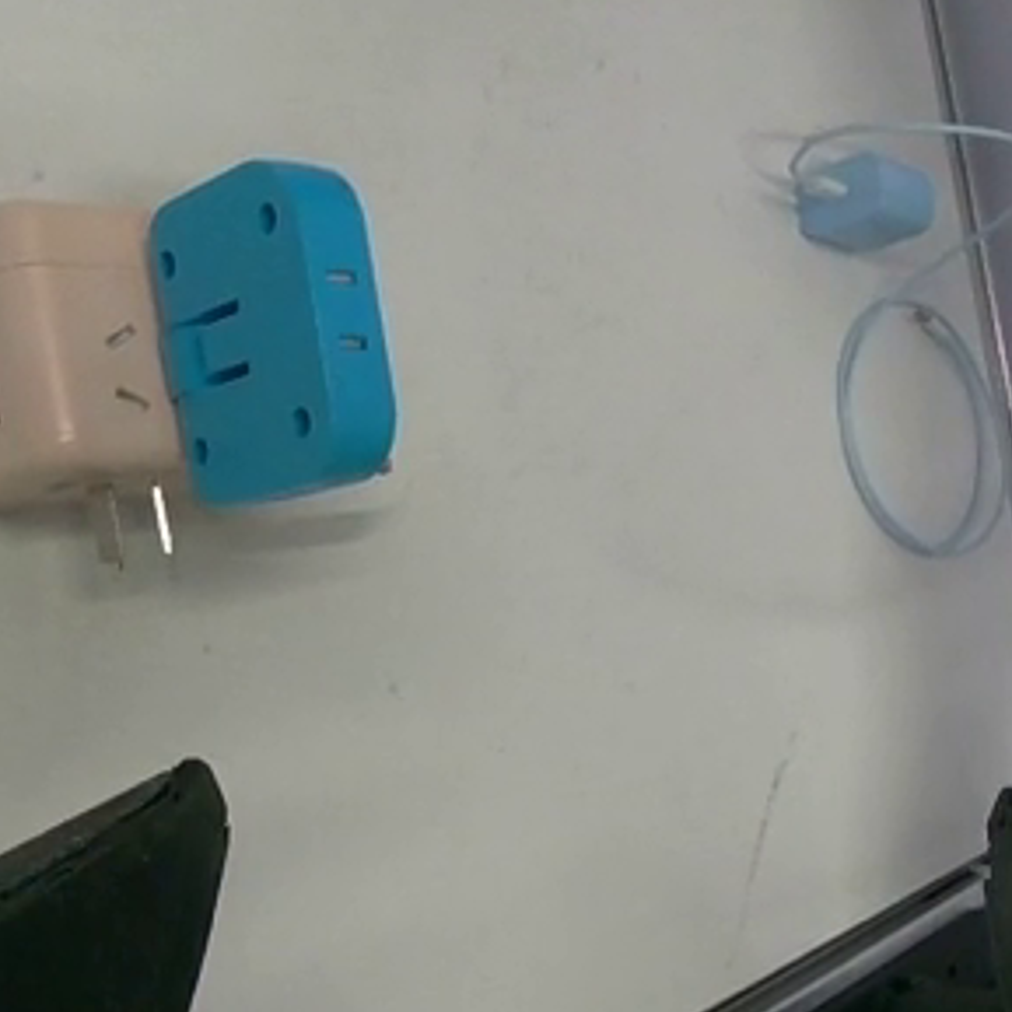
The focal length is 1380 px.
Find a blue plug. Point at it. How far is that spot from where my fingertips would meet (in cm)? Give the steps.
Where the fingertips would meet: at (602, 813), depth ≈ 14.9 cm
Blue plug: at (278, 351), depth ≈ 26.9 cm
Ahead = object depth − fingertip depth = 26.9 − 14.9 = 12.0 cm
Right of the fingertips ≈ -6.9 cm
Down from the fingertips ≈ -7.6 cm
Straight-line distance = √(ahead² + right² + down²) = √(12.0² + (-6.9)² + (-7.6)²) = 15.8 cm
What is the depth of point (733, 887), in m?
0.508
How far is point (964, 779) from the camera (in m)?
0.638
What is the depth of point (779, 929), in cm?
52.7
